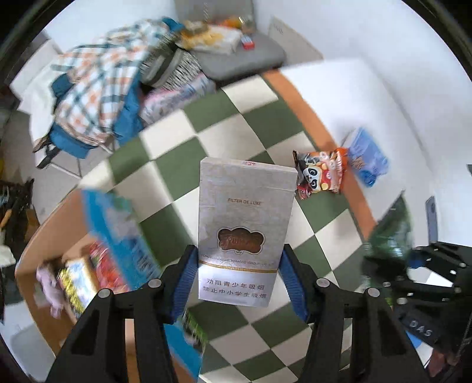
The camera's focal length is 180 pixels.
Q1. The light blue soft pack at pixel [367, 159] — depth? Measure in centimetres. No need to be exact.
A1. Approximately 23 cm.

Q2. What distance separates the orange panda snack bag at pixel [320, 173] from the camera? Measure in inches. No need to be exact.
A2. Approximately 8 in.

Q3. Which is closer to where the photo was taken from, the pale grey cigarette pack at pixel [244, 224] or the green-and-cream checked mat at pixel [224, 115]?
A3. It's the pale grey cigarette pack.

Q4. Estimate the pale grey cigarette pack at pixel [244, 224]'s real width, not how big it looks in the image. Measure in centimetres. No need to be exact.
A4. That'd be about 5 cm.

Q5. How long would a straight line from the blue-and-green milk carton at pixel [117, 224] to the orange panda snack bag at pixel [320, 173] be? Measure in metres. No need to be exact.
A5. Approximately 0.25 m.

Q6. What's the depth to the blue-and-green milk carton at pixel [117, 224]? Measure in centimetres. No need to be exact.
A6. Close to 17 cm.

